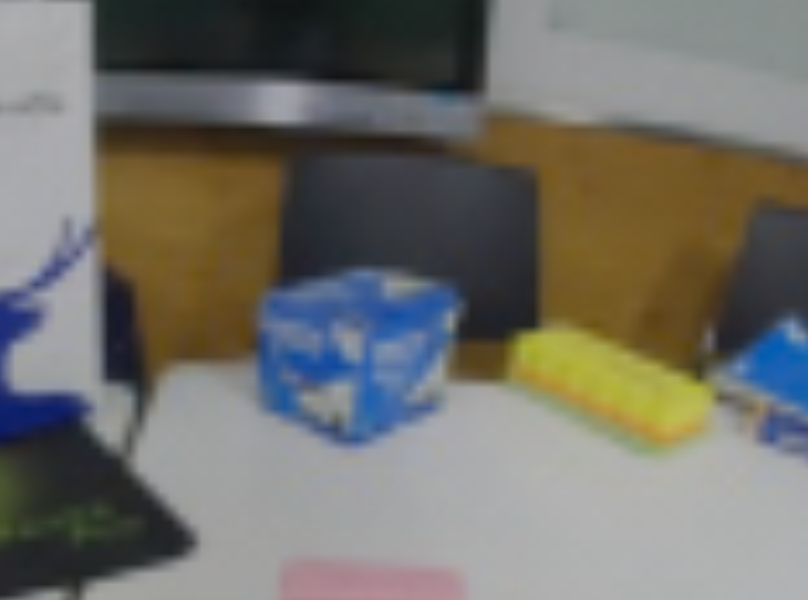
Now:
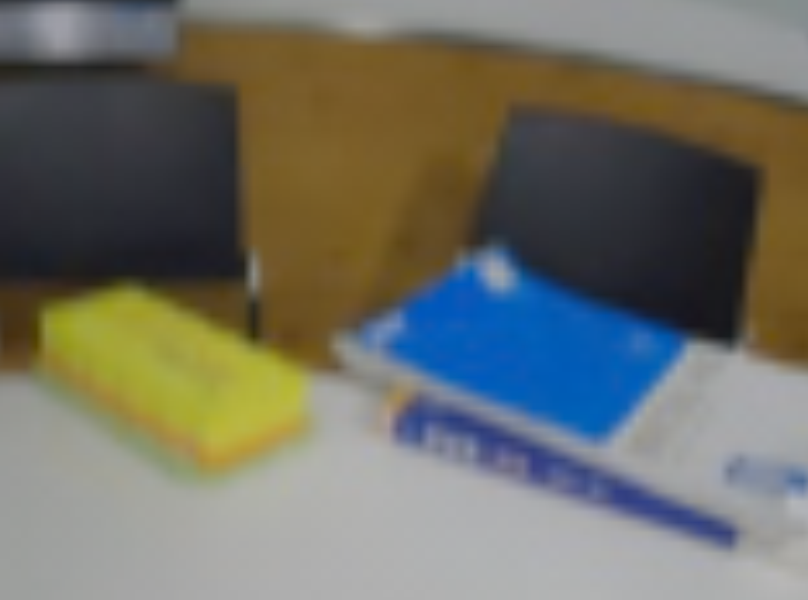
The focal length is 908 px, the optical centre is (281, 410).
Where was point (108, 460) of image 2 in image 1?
[583, 439]
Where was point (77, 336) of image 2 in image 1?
[547, 351]
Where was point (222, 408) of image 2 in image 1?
[666, 404]
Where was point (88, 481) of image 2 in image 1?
[576, 450]
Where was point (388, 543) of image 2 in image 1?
[775, 498]
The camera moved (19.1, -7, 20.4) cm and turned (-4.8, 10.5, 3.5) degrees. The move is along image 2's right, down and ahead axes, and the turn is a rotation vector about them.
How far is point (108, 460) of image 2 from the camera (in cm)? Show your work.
Same point in image 1: (583, 439)
Lens distortion: too large to triangulate
Depth by eye ≈ 46.6 cm
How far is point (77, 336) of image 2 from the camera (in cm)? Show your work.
Same point in image 1: (547, 351)
Lens distortion: too large to triangulate
Depth by eye ≈ 50.2 cm
